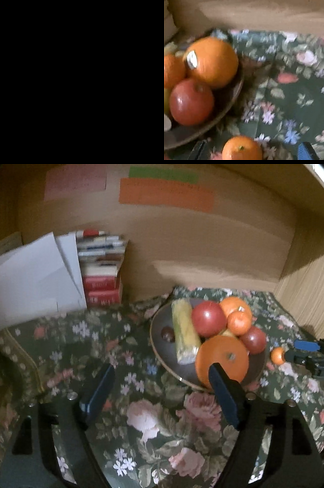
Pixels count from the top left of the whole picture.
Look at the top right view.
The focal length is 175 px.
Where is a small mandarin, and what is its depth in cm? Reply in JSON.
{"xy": [242, 155], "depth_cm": 13.5}
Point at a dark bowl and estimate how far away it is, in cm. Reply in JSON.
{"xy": [190, 139], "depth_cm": 15.4}
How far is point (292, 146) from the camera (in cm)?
16.2
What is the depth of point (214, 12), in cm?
32.7
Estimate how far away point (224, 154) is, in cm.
14.2
